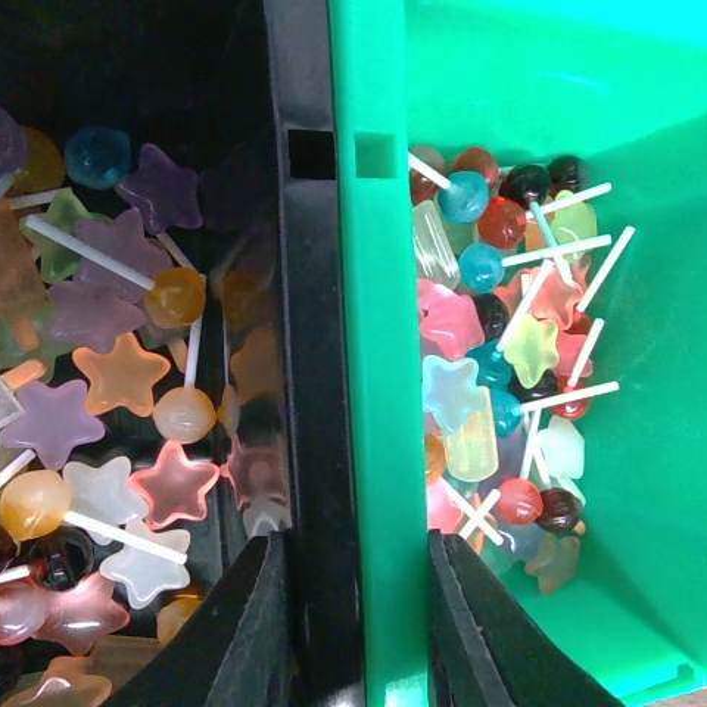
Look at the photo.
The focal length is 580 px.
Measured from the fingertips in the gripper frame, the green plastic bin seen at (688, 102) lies 3 inches right, 3 inches up and 3 inches forward.
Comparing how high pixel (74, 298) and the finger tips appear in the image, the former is higher.
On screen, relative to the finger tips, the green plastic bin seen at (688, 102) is higher.
